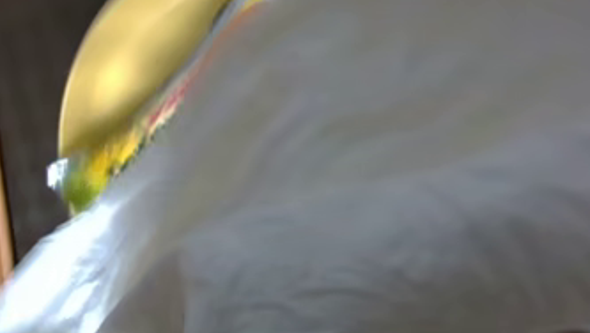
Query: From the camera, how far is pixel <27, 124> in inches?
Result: 10.8
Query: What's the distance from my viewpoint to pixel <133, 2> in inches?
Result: 9.7
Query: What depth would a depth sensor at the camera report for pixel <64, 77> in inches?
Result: 10.6
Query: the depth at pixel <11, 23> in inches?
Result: 10.6
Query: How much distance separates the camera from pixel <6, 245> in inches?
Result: 10.9
